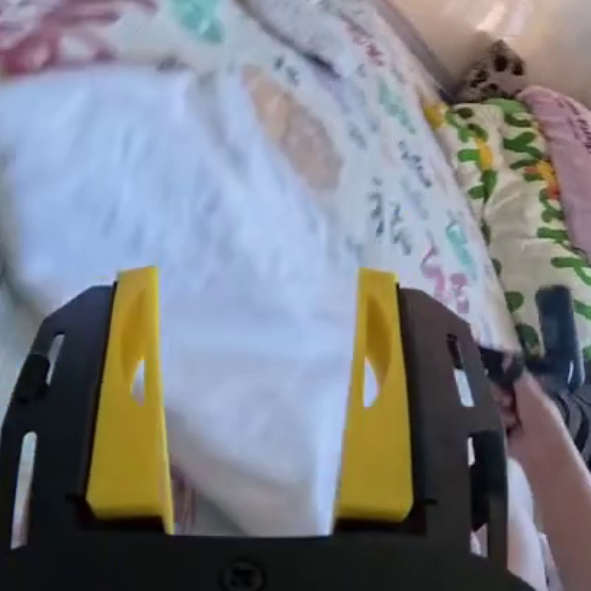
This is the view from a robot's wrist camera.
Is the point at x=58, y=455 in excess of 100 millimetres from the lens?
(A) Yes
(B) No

(B)

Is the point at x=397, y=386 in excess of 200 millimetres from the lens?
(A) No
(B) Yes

(A)

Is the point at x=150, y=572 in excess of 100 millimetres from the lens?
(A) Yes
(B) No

(B)

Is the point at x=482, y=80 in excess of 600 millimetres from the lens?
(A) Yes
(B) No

(A)

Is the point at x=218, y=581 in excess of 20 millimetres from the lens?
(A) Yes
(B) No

(A)

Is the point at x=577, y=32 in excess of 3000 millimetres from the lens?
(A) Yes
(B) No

(B)

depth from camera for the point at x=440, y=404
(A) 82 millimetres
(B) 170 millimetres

(A)

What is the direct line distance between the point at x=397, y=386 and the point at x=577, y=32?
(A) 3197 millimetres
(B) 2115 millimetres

(B)

